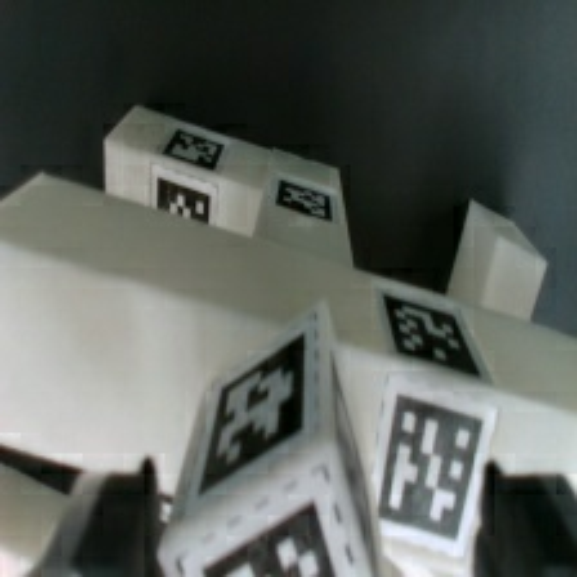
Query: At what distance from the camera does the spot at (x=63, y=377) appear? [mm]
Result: 95 millimetres
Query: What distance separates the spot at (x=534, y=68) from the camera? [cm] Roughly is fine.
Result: 17 centimetres
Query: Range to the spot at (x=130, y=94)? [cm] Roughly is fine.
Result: 18 centimetres
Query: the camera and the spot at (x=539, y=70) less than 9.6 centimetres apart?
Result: no
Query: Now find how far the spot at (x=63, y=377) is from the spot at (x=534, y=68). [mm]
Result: 182 millimetres
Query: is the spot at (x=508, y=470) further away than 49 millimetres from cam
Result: yes
